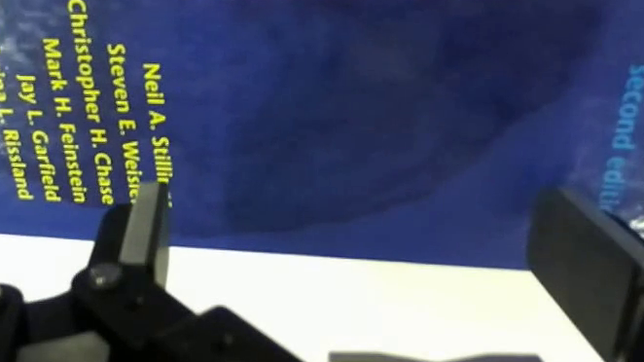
> The spot at pixel <599, 25> — depth? In millimetres, please.
157mm
> The spot at pixel <88, 26> — depth? In millimetres, please.
163mm
> The spot at pixel <28, 220> — depth? In millimetres, please.
200mm
> The spot at pixel <312, 218> — depth? In millimetres, please.
192mm
> The spot at pixel <46, 323> — depth? In millimetres, please.
105mm
> The spot at pixel <410, 202> — depth? In millimetres, please.
186mm
> How distant is the spot at pixel <312, 218> from the spot at pixel <88, 26>? In millimetres, please.
81mm
